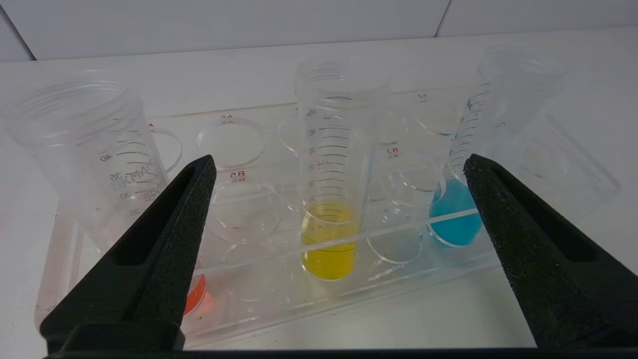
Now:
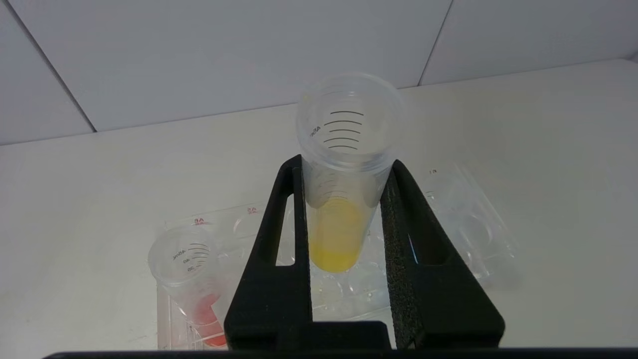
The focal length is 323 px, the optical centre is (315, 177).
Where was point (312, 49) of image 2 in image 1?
out of view
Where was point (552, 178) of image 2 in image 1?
[637, 142]
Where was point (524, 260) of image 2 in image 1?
[620, 234]
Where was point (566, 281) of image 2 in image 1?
out of view
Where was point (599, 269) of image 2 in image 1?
out of view
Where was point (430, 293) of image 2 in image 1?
on the gripper
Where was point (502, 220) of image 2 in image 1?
[582, 184]
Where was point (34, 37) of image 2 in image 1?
out of view
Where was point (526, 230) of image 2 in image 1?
[615, 198]
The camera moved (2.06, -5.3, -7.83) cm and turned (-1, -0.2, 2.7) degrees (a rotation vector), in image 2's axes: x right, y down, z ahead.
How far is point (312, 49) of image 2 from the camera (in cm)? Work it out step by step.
In image 1: out of view, so can't triangulate
Estimated depth ~ 34.4 cm
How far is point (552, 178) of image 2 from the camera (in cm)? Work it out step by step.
In image 1: (637, 142)
Lens distortion: small
Corrected for the turn = (637, 142) rotated by (1, 0.2, -2.7) degrees = (638, 121)
Shift in x = 638 - 552 = 86 px
Pixels from centre = 638 - 315 = 323 px
Depth = (focal length * move right - pixels from centre * move ahead) / shift = (323 * 2.06 - 323 * (-7.83)) / 86 = (665.38 - (-2529.09)) / 86 = 3194.47 / 86 = 37.1 cm
